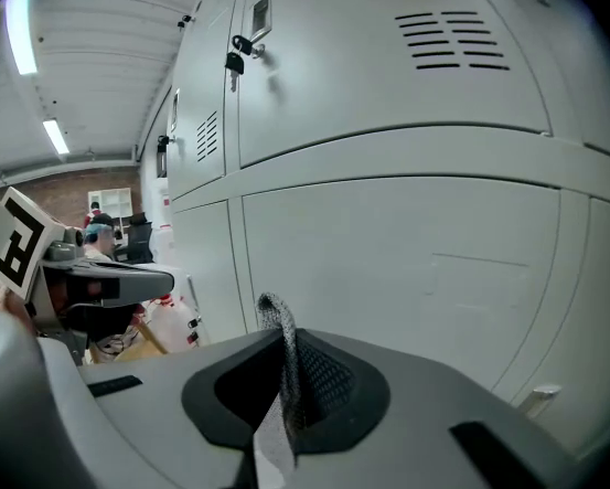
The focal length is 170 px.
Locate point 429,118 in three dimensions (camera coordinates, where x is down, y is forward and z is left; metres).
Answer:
(-0.077, 0.075, -0.078)

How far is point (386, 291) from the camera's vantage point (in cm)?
11.3

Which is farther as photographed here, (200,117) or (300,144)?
(200,117)

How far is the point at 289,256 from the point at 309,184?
67mm

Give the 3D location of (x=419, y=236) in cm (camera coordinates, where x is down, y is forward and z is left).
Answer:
(-0.5, 9.5, -7.3)

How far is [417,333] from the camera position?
104mm

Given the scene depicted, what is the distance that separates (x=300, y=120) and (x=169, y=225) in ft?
5.651

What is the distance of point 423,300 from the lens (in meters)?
0.100

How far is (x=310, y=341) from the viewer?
0.088 m

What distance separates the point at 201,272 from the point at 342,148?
31.3 centimetres

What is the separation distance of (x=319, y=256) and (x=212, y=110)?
253mm

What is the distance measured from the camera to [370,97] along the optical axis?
90mm

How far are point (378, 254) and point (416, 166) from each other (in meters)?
0.063

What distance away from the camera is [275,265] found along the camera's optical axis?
16.9 centimetres

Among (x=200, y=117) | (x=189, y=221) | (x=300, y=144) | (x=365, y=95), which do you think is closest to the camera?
(x=365, y=95)

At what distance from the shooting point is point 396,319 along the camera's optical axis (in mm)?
112

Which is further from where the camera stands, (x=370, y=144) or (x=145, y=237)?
(x=145, y=237)

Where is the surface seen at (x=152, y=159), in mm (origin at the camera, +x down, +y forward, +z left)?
(-1839, 2536, 3233)

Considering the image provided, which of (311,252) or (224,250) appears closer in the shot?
(311,252)

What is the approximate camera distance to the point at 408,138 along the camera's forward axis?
0.281 feet

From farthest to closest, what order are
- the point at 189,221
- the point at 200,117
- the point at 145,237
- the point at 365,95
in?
the point at 145,237
the point at 189,221
the point at 200,117
the point at 365,95

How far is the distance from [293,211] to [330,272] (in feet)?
0.198

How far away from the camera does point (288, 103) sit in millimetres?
122
